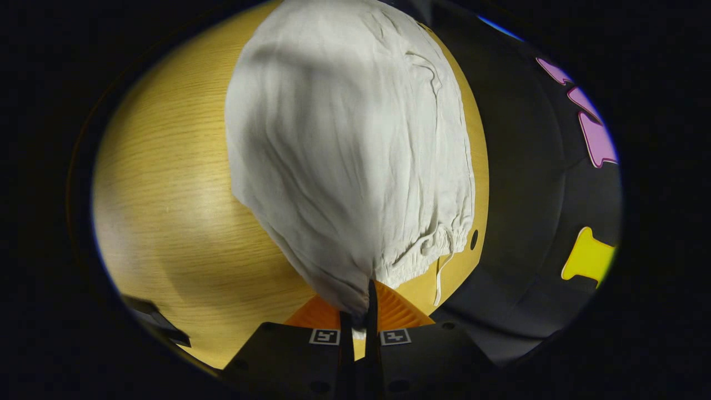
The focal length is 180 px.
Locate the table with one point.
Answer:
(166, 211)

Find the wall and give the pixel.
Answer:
[533, 194]

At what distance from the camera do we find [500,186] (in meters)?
0.377

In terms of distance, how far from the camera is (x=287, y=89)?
83 millimetres

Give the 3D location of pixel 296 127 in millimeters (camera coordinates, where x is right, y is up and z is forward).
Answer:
(-35, 51, 91)

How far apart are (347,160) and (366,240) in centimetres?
6.4

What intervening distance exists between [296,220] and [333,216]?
0.075 ft

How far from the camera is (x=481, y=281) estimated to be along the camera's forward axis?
15.61 inches

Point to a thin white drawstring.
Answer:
[437,291]

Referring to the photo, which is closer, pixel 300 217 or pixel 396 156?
pixel 300 217

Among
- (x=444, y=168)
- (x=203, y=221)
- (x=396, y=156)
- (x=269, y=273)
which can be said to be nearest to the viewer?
(x=203, y=221)

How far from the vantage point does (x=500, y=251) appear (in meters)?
0.367

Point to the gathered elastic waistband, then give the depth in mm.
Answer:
(422,255), 173 mm

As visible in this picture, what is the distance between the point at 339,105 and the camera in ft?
0.343

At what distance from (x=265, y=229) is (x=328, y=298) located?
60 millimetres

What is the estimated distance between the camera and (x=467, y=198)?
220 millimetres

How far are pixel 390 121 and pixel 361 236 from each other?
107mm

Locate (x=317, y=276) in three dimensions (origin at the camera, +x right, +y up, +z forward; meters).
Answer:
(-0.024, -0.051, 0.101)

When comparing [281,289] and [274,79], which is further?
[281,289]

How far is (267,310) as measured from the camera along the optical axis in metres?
0.101

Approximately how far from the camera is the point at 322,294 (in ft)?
0.316
